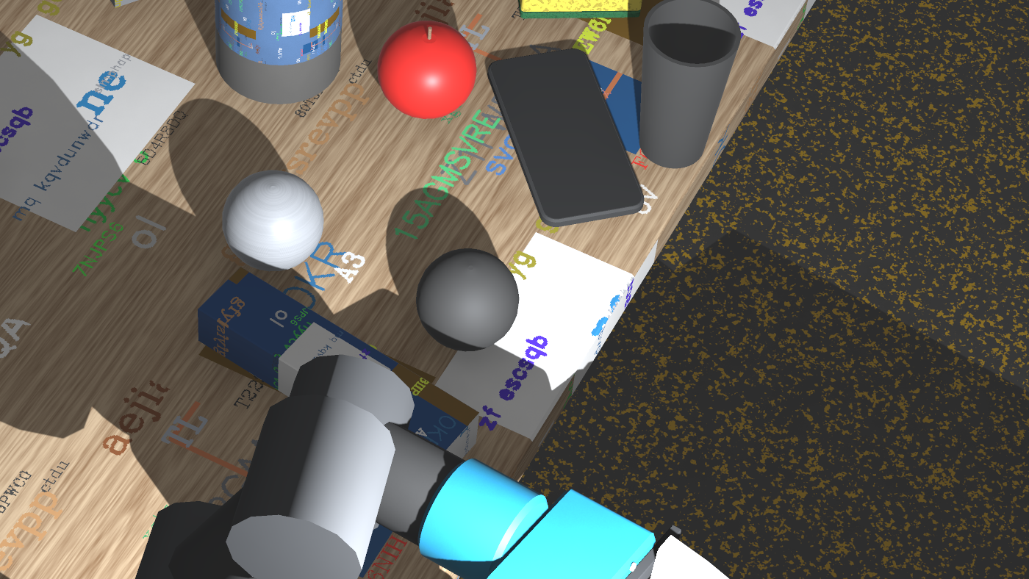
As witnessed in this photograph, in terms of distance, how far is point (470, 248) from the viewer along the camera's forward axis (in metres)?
1.78

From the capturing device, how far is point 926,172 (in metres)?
2.86

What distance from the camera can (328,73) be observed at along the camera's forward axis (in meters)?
1.92

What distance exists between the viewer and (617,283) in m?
1.84

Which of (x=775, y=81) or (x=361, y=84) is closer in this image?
(x=361, y=84)

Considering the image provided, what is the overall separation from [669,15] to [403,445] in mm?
496

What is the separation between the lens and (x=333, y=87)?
6.338ft

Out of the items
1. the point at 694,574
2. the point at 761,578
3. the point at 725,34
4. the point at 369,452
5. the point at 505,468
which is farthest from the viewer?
the point at 761,578

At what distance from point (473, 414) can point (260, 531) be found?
0.40 m

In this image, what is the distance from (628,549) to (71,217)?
0.56m

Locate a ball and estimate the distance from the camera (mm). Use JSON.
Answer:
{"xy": [467, 300], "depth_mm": 1749}

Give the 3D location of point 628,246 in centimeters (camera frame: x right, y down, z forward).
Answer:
(7.7, -2.9, 186.3)

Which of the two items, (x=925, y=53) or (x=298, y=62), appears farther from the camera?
(x=925, y=53)

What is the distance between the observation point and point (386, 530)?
170.8 centimetres

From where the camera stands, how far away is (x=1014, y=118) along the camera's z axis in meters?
2.92

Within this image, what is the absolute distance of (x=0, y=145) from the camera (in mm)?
1876

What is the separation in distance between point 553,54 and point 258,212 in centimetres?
28.8

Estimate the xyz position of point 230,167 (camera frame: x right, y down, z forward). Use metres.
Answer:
(-0.194, -0.083, 1.879)
